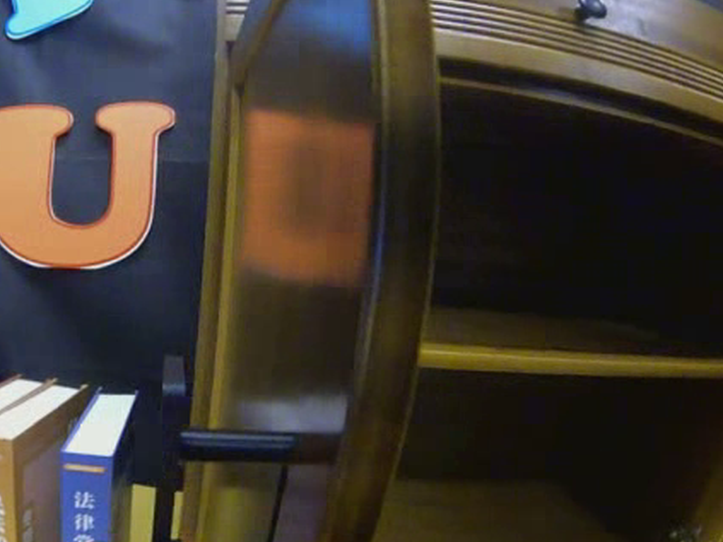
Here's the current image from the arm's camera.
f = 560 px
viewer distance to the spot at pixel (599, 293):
72.7 centimetres
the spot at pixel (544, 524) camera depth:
59.9 centimetres
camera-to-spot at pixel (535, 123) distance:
47.9 centimetres
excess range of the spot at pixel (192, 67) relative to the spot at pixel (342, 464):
63.0 centimetres
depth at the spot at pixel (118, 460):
35.5 centimetres
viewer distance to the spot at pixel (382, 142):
11.9 centimetres
